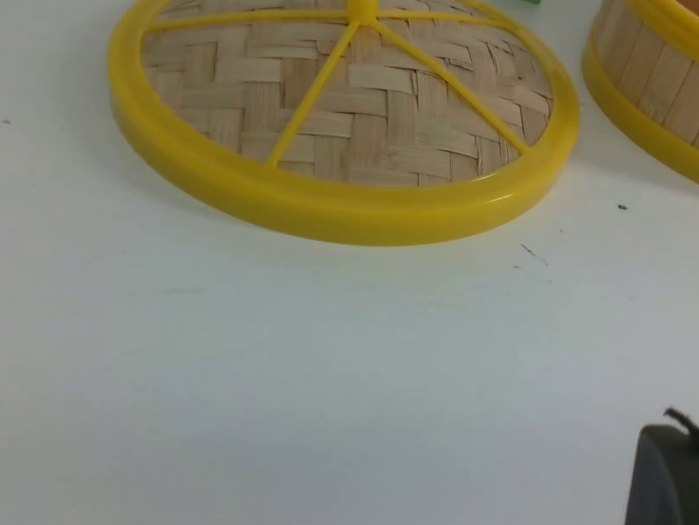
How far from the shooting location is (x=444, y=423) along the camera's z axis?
249mm

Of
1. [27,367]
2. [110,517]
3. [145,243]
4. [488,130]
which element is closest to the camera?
[110,517]

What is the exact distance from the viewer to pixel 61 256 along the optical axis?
0.283 meters

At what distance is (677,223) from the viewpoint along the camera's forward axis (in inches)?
13.61

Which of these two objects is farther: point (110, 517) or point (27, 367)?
point (27, 367)

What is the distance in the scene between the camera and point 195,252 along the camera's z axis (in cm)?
29.3

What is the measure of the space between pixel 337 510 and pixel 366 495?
0.010 meters

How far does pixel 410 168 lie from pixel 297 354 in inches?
3.76

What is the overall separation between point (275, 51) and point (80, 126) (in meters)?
0.089

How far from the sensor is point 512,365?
0.890ft

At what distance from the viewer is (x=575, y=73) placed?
0.436 m

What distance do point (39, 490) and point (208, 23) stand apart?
226 mm

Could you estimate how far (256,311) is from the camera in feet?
0.902

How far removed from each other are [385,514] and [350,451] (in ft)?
0.075

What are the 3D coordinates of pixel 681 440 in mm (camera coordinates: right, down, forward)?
(46, 25, 105)

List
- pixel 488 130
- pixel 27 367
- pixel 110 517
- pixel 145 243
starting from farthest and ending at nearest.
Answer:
pixel 488 130 > pixel 145 243 > pixel 27 367 > pixel 110 517

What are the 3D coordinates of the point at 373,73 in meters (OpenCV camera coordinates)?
(0.010, -0.082, 0.339)

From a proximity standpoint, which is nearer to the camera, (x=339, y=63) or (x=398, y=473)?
(x=398, y=473)

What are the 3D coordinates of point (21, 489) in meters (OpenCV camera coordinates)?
(-0.090, 0.062, 0.217)

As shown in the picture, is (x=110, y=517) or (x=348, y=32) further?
(x=348, y=32)

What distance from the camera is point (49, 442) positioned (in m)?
0.228

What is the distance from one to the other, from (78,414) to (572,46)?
353 millimetres

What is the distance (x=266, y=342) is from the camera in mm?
266
